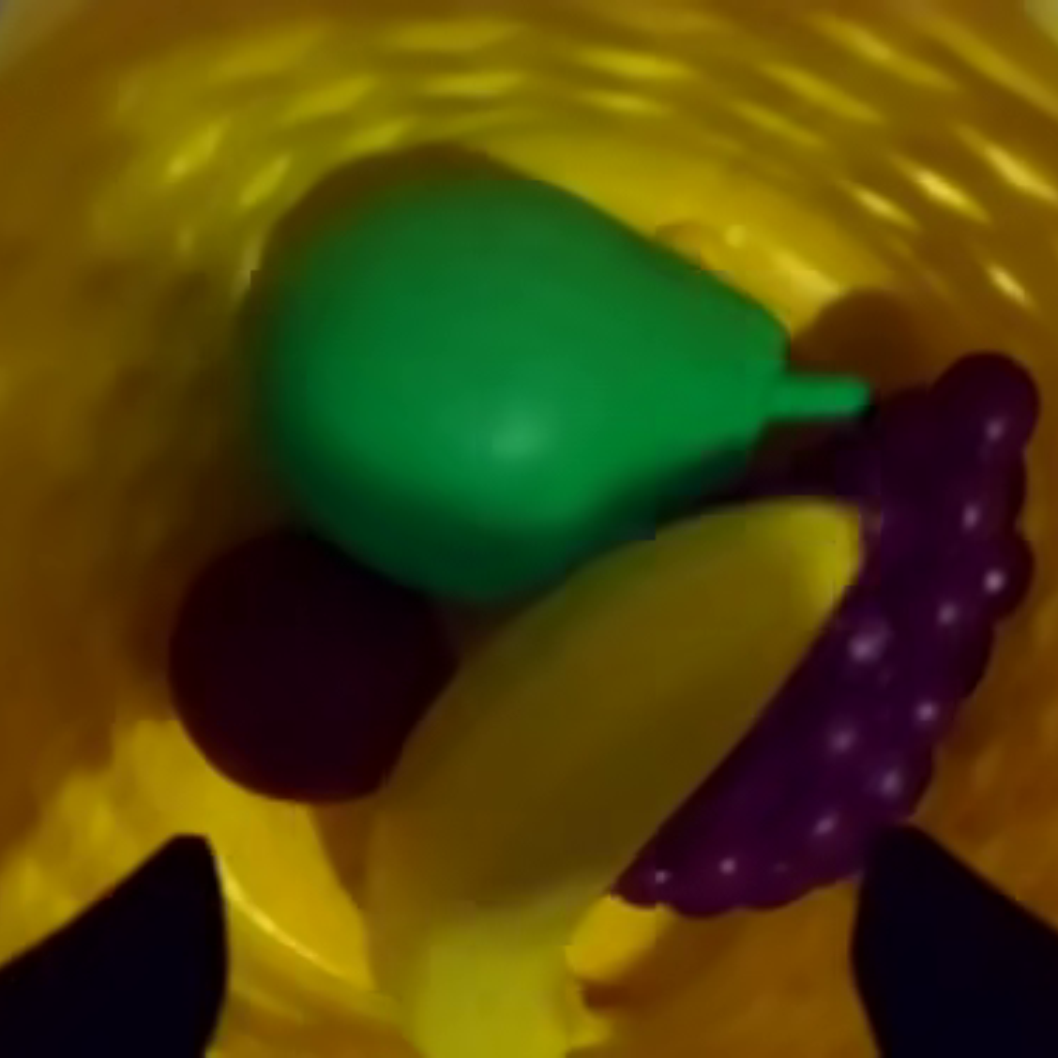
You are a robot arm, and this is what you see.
### For a vector drawn from the small red fruit at (296,662) to the pear in image coordinates, does its horizontal component point right or left?
1. left 2. right
2. right

### In the camera's view, should the gripper head left or right to get from the small red fruit at (296,662) to the pear?
1. left 2. right
2. right

